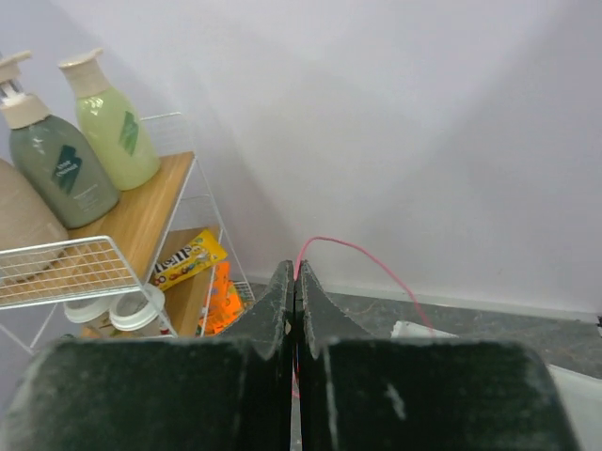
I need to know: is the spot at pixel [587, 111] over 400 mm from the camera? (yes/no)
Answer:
Yes.
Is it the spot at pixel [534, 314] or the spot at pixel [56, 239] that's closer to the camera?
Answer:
spot at pixel [56, 239]
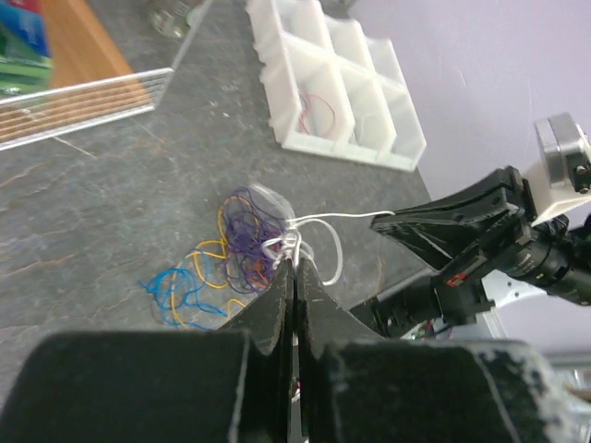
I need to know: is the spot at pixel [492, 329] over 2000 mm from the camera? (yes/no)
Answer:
No.
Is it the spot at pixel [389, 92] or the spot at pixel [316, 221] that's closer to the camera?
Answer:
spot at pixel [316, 221]
